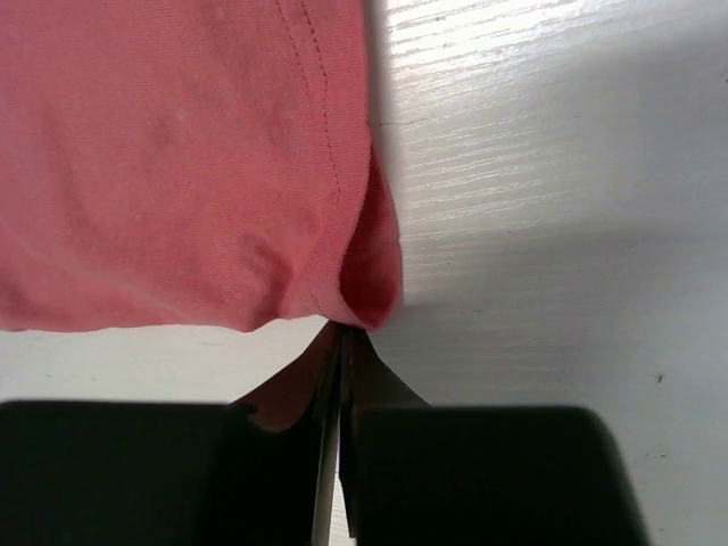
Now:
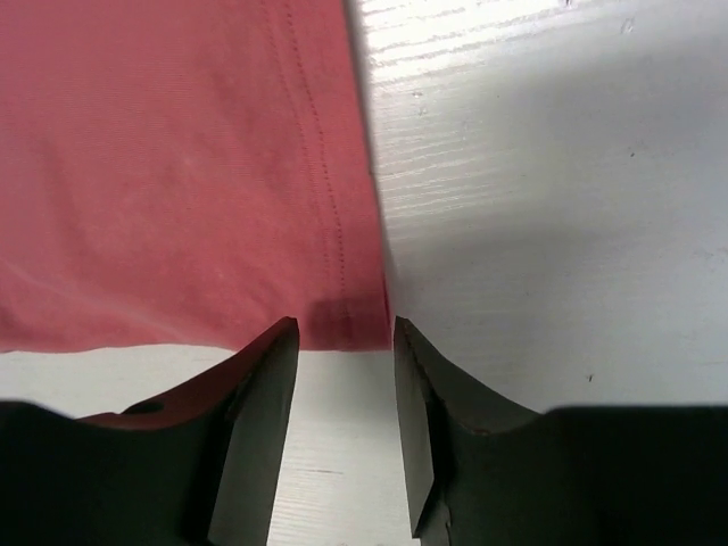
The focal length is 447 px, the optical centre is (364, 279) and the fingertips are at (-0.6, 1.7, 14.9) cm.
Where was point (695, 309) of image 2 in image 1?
out of view
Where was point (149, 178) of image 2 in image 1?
[144, 137]
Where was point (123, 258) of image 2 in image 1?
[122, 229]
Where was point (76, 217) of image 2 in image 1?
[75, 185]
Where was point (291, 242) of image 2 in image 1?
[293, 205]
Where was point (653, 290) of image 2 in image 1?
out of view
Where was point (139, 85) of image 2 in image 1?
[127, 28]
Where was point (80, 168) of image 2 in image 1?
[76, 130]
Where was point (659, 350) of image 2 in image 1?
out of view
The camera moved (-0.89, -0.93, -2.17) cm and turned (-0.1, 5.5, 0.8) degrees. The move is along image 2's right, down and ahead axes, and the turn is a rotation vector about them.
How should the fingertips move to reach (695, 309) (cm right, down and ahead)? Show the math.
In image 1: out of view, so can't triangulate
Depth: about 13.0 cm
Right of the camera: about 9.8 cm
Down from the camera: about 0.9 cm
Offset = (right, down, depth) - fingertips = (9.8, 0.9, 13.0) - (-0.6, 1.7, 14.9) = (10.4, -0.8, -1.9) cm
Is that point where the fingertips would close? no
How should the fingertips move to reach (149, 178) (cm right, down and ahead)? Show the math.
In image 1: (144, 137)
Lens distortion: small
Without the rotation = (144, 137) rotated by (0.1, -5.5, -0.8) degrees = (86, 132)
Parallax in x = 86 - 149 = -63 px
Pixels from centre = 86 - 364 = -278 px
Depth = (focal length * move right - pixels from centre * move ahead) / parallax = (447 * (-0.89) - (-278) * (-2.17)) / (-63) = (-397.83 - 603.26) / (-63) = -1001.09 / (-63) = 15.9 cm
Right of the camera = (x - centre x) * depth / focal length = (149 - 364) * 15.9 / 447 = -7.6 cm
Down from the camera = (y - centre y) * depth / focal length = (178 - 279) * 15.9 / 447 = -3.6 cm
Offset = (right, down, depth) - fingertips = (-7.6, -3.6, 15.9) - (-0.6, 1.7, 14.9) = (-7.0, -5.3, 1.0) cm
Is that point where the fingertips would close? no
